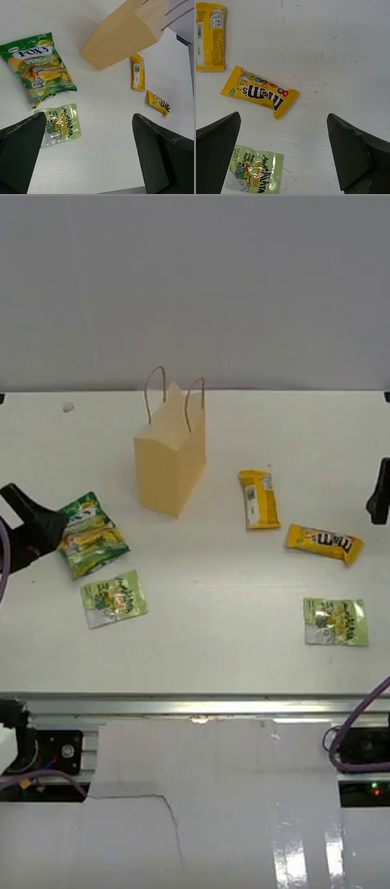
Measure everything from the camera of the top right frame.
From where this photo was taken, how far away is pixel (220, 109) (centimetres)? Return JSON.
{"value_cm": 33.0}

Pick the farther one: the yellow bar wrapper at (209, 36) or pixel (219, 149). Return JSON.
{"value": "yellow bar wrapper at (209, 36)"}

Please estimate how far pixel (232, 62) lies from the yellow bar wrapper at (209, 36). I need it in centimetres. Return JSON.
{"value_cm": 6.4}

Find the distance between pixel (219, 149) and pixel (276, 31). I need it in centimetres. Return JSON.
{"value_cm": 27.3}

